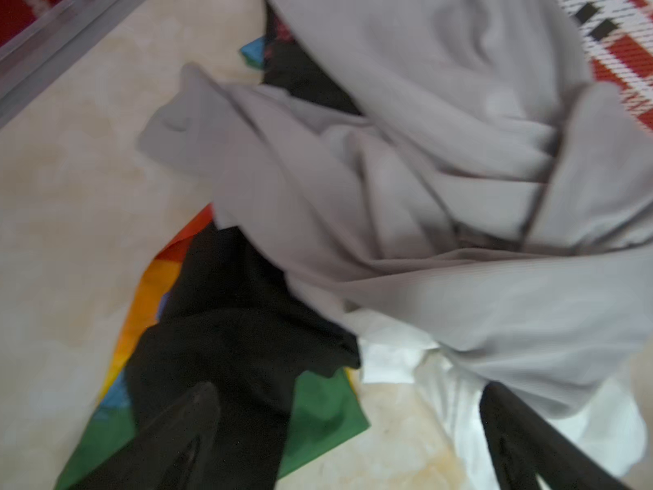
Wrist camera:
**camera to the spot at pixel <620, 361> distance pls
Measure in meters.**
0.141

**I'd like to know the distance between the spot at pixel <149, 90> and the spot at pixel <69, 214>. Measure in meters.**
0.099

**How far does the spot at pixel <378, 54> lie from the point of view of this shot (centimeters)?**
16.2

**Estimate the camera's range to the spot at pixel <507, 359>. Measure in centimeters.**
14.1

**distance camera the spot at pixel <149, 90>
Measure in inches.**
8.5

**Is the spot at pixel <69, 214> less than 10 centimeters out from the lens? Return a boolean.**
False

